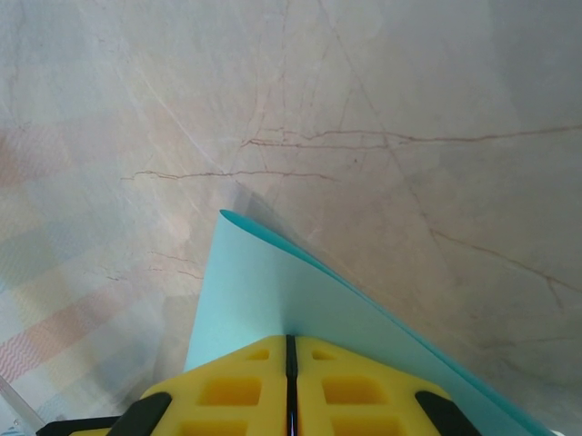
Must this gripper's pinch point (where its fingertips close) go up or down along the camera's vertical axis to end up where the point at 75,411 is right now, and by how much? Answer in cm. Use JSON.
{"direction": "down", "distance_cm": 13.7}

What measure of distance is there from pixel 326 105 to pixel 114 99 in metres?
0.064

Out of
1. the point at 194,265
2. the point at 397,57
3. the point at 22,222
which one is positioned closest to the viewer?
the point at 397,57

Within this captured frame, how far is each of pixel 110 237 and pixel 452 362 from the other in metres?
0.117

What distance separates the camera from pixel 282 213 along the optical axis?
0.077 m

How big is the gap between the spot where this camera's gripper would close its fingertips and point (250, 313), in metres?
0.015

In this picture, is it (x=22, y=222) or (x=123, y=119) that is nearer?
(x=123, y=119)

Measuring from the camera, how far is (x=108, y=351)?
0.614 feet

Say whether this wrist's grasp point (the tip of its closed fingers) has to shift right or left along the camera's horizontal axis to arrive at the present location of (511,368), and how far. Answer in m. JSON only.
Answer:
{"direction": "right", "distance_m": 0.038}

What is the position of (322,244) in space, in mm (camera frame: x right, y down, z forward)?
(7, 5, 75)

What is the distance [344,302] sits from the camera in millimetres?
75

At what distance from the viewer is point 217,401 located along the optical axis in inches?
2.77

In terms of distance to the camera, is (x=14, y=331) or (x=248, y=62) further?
(x=14, y=331)

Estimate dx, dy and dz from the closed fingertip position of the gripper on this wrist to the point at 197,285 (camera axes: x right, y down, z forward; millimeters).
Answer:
(-29, -15, 16)

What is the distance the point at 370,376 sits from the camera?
69 mm

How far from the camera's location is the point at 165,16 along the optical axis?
7.4 centimetres

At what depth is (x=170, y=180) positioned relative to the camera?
9.6 centimetres

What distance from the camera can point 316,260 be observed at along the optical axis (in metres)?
0.077

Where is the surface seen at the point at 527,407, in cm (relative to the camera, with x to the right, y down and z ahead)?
(4.3, 3.3, 6.3)

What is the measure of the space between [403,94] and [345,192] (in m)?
0.020

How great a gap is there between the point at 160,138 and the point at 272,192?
3.6 centimetres

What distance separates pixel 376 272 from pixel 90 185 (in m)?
0.103

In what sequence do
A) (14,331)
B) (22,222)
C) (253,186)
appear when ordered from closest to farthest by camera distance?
(253,186) < (22,222) < (14,331)

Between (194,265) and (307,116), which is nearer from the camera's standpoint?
(307,116)

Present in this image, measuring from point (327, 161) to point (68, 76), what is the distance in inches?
3.41

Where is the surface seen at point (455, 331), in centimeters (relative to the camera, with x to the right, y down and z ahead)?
(3.1, 2.0, 6.5)

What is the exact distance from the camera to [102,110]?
0.100 meters
